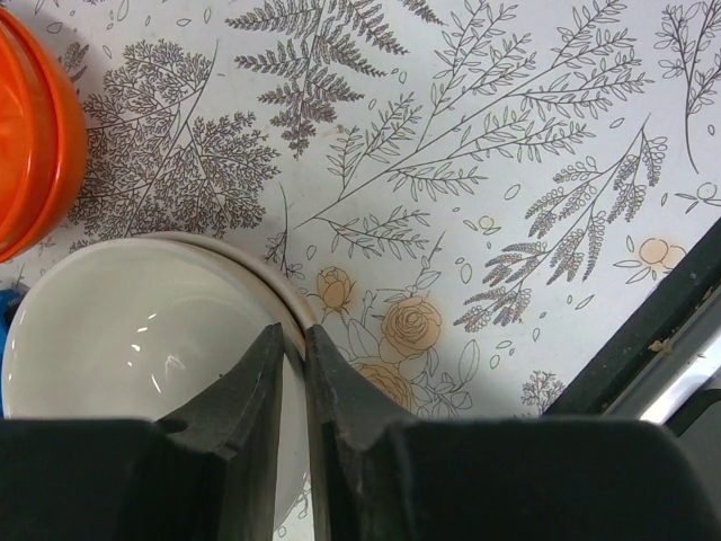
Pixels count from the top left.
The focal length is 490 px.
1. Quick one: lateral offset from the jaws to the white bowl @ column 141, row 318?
6.1 cm to the left
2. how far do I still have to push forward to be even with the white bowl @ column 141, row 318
3.0 cm
